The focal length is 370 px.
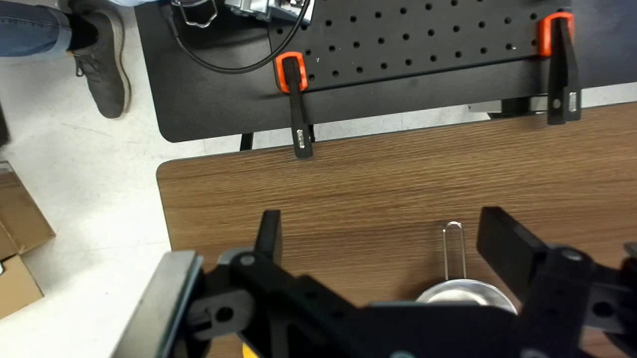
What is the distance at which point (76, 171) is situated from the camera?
1.148 m

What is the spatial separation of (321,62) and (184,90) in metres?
0.149

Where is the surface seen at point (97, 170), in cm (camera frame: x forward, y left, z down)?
(114.4, 69.6, -2.9)

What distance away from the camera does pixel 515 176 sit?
1.319 feet

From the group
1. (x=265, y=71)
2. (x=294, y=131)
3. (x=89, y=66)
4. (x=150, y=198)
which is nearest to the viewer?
(x=294, y=131)

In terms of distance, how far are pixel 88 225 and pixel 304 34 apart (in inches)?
45.00

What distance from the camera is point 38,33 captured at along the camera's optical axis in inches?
32.45

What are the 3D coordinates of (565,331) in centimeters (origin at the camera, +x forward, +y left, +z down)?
(7.7, -5.2, 3.2)

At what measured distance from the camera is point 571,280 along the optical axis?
0.098 m

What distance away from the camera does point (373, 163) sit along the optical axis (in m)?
0.407

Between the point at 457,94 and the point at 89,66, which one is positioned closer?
the point at 457,94

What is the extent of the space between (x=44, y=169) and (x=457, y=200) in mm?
1264

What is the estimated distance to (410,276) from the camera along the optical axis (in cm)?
43.5

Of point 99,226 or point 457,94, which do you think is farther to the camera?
point 99,226

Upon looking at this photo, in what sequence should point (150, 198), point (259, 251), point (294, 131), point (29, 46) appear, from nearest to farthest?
1. point (259, 251)
2. point (294, 131)
3. point (29, 46)
4. point (150, 198)

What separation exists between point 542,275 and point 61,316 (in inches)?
61.84

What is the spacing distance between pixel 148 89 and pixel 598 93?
3.535 ft

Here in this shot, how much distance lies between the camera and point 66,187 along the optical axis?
116.0 cm

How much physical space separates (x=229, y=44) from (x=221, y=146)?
26.44 inches

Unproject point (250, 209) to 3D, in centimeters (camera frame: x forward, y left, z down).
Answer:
(42.5, 8.1, 3.4)

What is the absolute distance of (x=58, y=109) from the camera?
3.638 feet

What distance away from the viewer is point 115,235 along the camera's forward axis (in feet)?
3.895
